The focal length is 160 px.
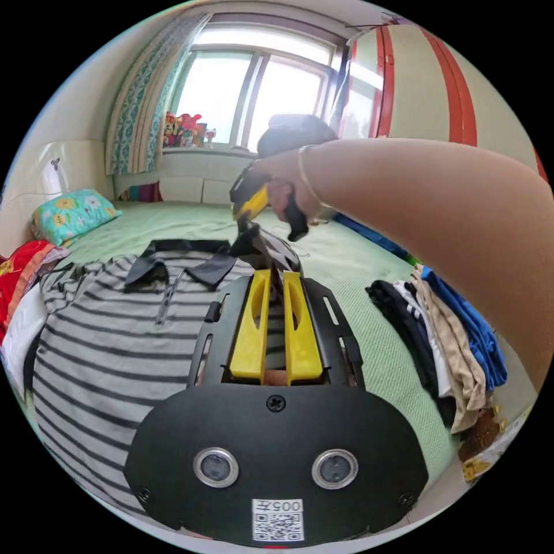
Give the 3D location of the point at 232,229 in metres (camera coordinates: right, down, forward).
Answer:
(-0.237, -0.263, 0.789)

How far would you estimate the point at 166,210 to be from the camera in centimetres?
90.4

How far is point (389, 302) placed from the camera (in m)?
0.37

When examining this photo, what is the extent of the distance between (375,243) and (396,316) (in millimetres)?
987

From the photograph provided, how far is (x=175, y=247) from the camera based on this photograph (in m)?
0.41

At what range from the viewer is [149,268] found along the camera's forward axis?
30.3cm

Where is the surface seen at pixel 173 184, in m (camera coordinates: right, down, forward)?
(-0.911, -0.828, 1.089)

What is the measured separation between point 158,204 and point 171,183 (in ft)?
0.78

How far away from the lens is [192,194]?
3.894 feet

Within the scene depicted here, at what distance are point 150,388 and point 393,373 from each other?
1.357ft

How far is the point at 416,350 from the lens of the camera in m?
0.28

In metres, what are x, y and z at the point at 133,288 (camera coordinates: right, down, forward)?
(-0.323, 0.017, 0.276)

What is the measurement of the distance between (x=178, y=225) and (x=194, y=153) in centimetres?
88.7

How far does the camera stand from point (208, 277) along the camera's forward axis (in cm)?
36.5

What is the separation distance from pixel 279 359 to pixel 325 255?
1.752ft

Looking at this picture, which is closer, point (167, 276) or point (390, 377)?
point (390, 377)

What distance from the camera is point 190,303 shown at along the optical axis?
0.29 metres

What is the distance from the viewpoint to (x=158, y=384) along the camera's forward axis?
0.534 feet

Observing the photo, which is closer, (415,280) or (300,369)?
(300,369)

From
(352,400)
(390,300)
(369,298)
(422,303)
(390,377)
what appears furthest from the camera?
(369,298)

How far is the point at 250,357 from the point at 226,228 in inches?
31.74

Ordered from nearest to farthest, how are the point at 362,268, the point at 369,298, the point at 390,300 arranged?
1. the point at 390,300
2. the point at 369,298
3. the point at 362,268

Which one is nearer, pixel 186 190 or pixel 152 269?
pixel 152 269
